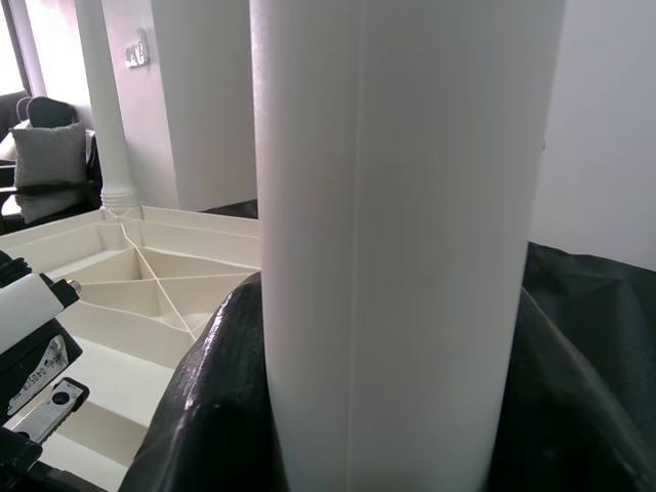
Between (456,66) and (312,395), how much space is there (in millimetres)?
44

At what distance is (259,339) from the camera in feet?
0.199

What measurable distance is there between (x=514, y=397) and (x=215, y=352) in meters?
0.042

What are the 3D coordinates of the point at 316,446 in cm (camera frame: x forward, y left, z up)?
(5.6, 0.2, -2.8)

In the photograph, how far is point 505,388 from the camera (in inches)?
2.29

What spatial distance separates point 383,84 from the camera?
0.048m

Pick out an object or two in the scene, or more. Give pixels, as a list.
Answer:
- leg (400, 236)

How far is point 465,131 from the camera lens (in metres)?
0.050

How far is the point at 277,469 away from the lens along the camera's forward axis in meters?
0.060

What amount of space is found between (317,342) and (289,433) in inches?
0.59

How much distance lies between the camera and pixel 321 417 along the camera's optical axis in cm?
5.5

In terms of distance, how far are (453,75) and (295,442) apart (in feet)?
0.170

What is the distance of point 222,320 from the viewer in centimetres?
6.3

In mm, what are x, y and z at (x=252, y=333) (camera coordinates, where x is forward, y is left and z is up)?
(61, 11, -14)

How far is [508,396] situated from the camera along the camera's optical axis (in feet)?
0.189
